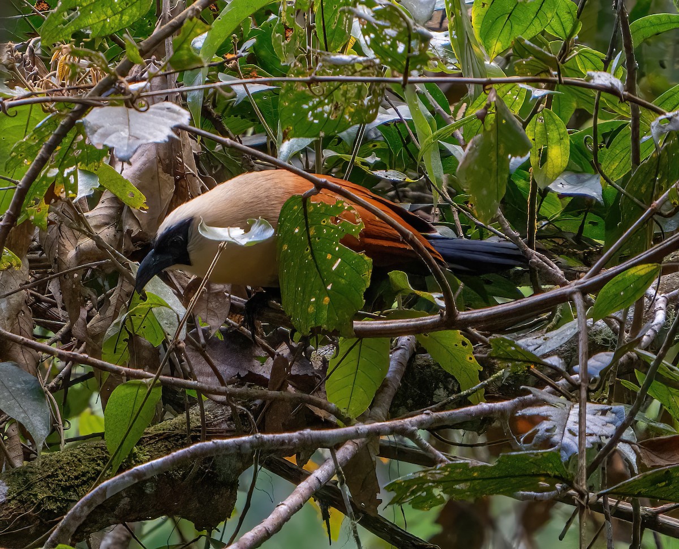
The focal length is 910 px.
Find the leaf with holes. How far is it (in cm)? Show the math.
Pixel: (319, 264)
Edge pixels: (309, 200), (330, 329)
Size in the image = √((330 − 309)² + (329 − 200)²) = 131 px
Actual size ≈ 9.4 cm
Distance = focal length × actual size / size in the image = 910 × 9.4 / 131 = 65.3 cm
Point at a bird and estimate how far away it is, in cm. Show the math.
Pixel: (268, 207)
Edge pixels: (159, 227), (518, 248)
Size in the image = √((518 − 159)² + (248 − 227)²) = 360 px
Actual size ≈ 35.3 cm
Distance = focal length × actual size / size in the image = 910 × 35.3 / 360 = 89.2 cm
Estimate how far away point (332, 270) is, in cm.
65.4
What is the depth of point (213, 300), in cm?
84.9
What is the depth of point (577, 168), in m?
0.97
